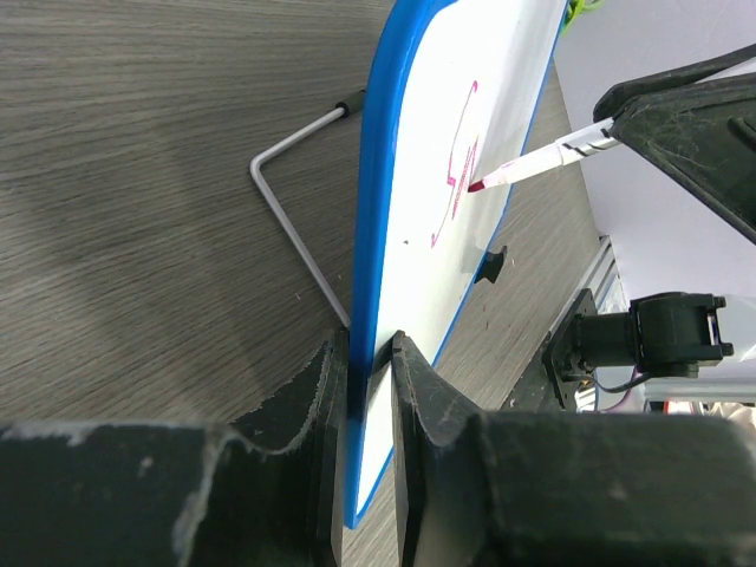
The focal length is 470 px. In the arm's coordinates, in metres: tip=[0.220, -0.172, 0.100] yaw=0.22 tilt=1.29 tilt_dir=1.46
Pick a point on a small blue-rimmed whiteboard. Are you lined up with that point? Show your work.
Small blue-rimmed whiteboard: pixel (457, 71)
Where the gripper would land, going straight down: (222, 362)
Error right in the picture: about -0.024 m (measured in the arm's xy plane; from this camera angle, the point appears right of the landing spot)
Error up in the picture: about 0.060 m
Picture right, in the arm's axes = (cos(yaw), sin(yaw)) = (cos(0.22), sin(0.22)) = (0.976, 0.218)
Picture up, in the arm's axes = (-sin(yaw), cos(yaw)) = (-0.218, 0.976)
Move = error right * picture right + error up * picture up = -0.024 * (0.976, 0.218) + 0.060 * (-0.218, 0.976) = (-0.037, 0.053) m
New position = tip + move = (0.220, -0.172) + (-0.037, 0.053) = (0.183, -0.119) m
Distance to move = sqrt((-0.037)^2 + 0.053^2) = 0.065 m
Lined up (within 0.02 m)? 0.065 >= 0.02, so no
